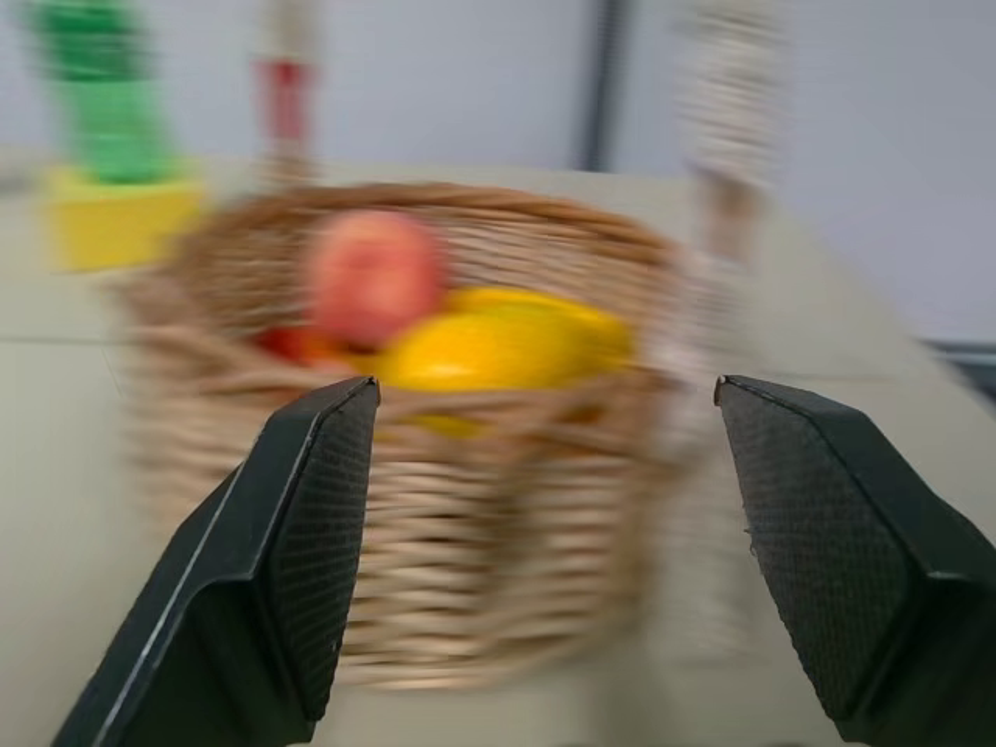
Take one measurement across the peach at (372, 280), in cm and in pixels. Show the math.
True size ≈ 5.8 cm
Edge pixels: (305, 280), (445, 280)
Size in the image = 445 − 305 = 140 px
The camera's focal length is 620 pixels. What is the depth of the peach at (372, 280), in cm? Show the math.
Depth = focal length × true size ÷ size in the image = 620 × 5.8 ÷ 140 = 25.7 cm
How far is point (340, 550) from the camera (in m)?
0.08
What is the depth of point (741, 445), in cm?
9.4
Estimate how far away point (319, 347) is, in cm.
25.2
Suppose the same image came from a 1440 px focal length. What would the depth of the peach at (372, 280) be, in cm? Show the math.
Depth = focal length × true size ÷ size in the image = 1440 × 5.8 ÷ 140 = 59.7 cm
